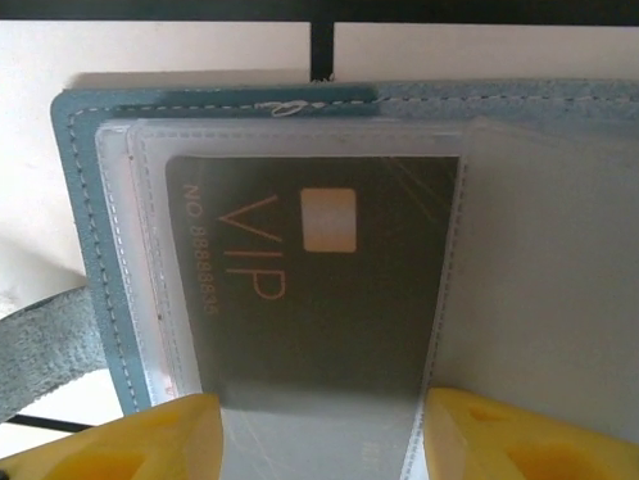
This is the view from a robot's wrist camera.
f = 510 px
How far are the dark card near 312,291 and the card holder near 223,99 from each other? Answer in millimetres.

35 mm

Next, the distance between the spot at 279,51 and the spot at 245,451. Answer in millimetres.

79 mm

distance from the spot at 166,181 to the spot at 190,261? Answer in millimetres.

14 mm

